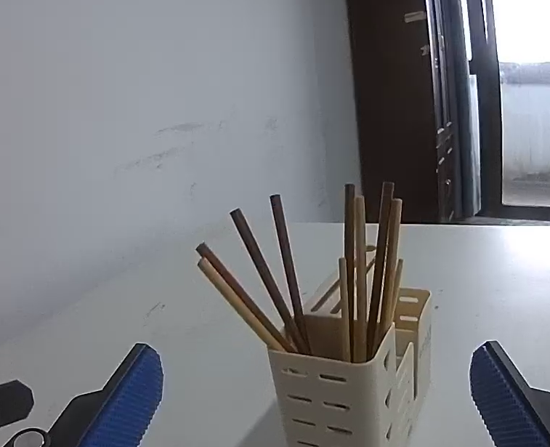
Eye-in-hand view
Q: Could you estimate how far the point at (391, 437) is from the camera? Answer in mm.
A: The depth is 307 mm.
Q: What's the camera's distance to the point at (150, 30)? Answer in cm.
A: 111.3 cm.
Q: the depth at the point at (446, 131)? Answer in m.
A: The point at (446, 131) sits about 2.524 m away.
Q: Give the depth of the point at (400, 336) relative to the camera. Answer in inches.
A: It's 15.1 in away.
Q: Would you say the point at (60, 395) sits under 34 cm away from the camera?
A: no
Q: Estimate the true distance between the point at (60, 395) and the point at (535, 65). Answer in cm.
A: roughly 338.2 cm
